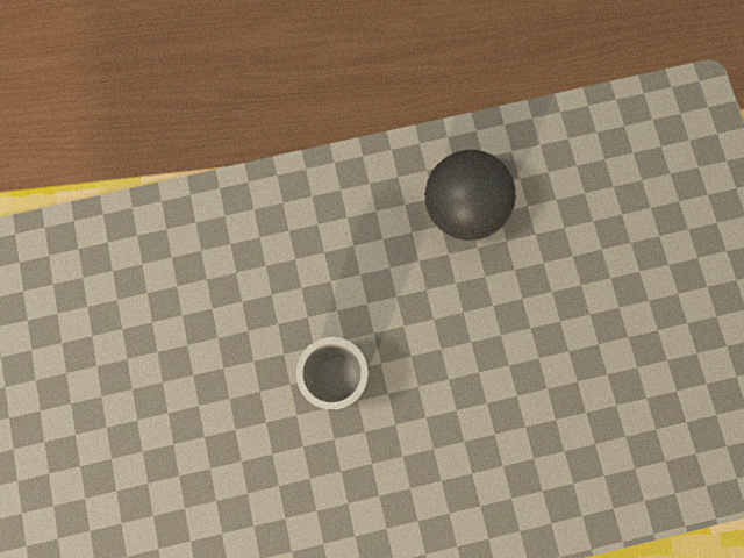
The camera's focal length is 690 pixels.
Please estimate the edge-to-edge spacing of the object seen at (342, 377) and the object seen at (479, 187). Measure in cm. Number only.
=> 10.7
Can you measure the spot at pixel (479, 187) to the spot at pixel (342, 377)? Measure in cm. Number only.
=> 17.2
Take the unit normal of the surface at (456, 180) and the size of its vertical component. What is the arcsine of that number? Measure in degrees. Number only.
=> 66
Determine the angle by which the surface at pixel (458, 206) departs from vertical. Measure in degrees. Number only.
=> 53
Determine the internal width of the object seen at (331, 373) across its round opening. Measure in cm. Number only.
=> 4.0
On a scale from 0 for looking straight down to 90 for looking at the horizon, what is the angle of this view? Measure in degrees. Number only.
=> 11
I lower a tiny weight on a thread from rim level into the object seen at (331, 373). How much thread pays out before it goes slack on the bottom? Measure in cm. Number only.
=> 5.1
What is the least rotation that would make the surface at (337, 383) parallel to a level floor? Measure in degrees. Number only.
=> 0
